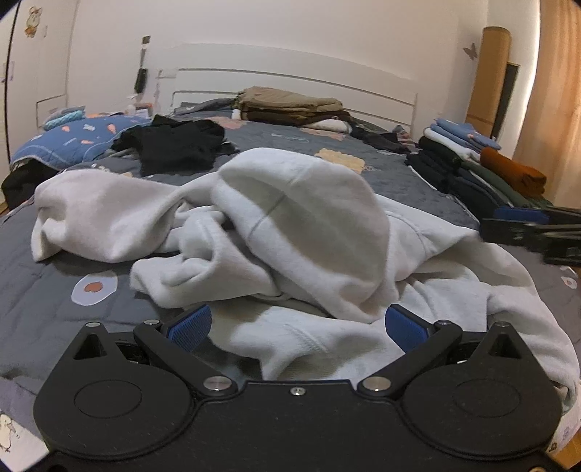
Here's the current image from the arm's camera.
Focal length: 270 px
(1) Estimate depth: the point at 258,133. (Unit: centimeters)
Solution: 114.6 centimeters.
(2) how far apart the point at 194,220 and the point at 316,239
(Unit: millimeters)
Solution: 112 millimeters.
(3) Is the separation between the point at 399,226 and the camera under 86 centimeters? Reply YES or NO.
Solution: YES.
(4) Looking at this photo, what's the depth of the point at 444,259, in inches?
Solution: 15.6 inches.
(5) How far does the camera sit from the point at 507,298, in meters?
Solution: 0.315 meters.
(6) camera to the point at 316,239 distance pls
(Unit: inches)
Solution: 9.8 inches.
